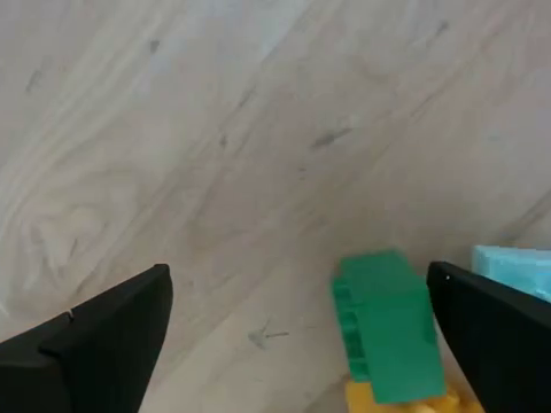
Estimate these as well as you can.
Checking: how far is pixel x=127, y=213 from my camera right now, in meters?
0.135 meters
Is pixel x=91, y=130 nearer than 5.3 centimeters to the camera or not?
no
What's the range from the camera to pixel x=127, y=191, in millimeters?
133 millimeters
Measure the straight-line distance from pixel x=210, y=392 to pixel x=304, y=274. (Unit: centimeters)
6.5 centimeters
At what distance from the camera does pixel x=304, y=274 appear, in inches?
5.3 inches
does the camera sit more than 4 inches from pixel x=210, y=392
yes
